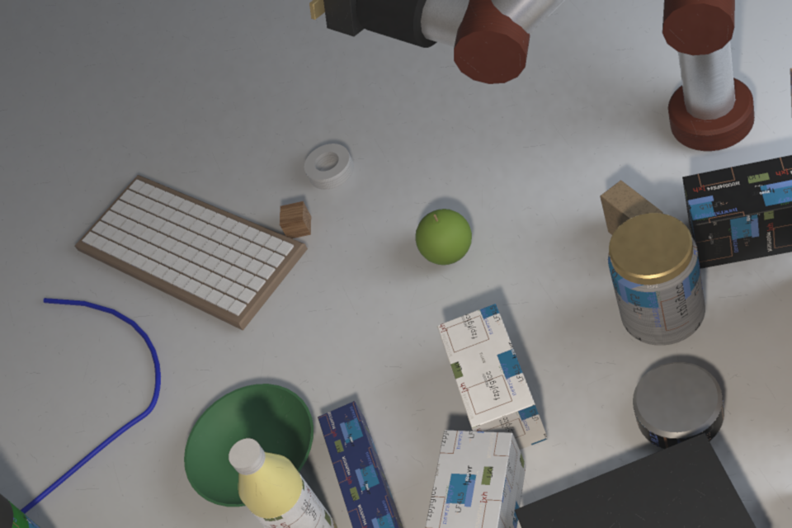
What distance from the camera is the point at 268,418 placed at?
1.313 metres

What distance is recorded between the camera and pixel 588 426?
1.204 m

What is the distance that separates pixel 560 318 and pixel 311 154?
0.418 m

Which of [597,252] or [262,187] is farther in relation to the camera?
[262,187]

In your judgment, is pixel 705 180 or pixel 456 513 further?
pixel 705 180

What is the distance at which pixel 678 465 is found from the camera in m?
1.080

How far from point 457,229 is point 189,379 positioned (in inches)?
13.99

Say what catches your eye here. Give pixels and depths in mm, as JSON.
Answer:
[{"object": "block", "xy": [295, 219], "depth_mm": 1448}, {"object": "box", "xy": [491, 376], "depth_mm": 1186}]

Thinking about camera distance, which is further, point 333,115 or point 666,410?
point 333,115

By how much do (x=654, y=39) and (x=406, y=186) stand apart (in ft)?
1.199

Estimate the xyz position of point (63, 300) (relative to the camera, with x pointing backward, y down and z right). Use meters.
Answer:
(-1.510, 0.046, -0.420)

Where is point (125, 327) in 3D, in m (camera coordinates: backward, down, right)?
(-1.461, 0.078, -0.330)

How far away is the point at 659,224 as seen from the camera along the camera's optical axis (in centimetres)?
117.7

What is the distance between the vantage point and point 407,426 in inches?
49.74

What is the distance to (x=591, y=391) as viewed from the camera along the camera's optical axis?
1.227 m

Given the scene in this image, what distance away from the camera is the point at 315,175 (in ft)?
4.921

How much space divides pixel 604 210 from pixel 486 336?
21.1 cm

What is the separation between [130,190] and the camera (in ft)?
5.191
